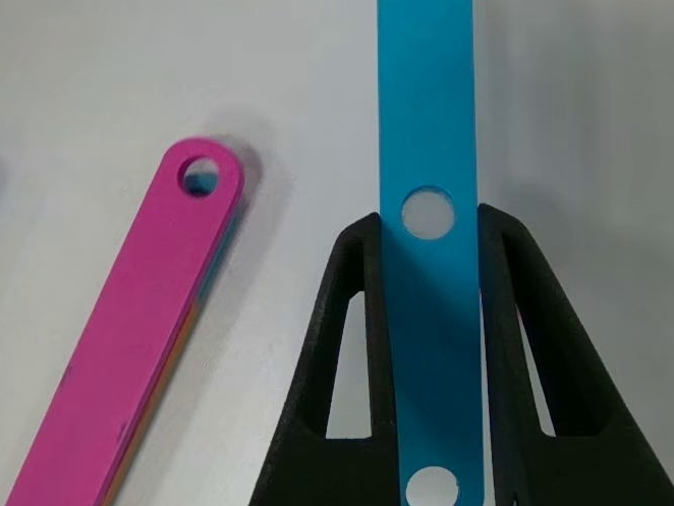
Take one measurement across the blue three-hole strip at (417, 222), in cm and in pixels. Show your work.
Physical size ~ 2.3 cm
Edges: (382, 224), (476, 221)
Apparent size = sqrt((476 - 382)**2 + (224 - 221)**2) = 94 px
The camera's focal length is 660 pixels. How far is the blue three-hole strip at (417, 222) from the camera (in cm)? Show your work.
Distance from the camera = focal length * physical size / apparent size = 660 * 2.3 / 94 = 16.1 cm
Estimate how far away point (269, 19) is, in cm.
16.1
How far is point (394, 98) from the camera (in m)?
0.163
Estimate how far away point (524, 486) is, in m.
0.104
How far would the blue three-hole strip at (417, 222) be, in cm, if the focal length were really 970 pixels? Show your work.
Distance from the camera = focal length * physical size / apparent size = 970 * 2.3 / 94 = 23.7 cm
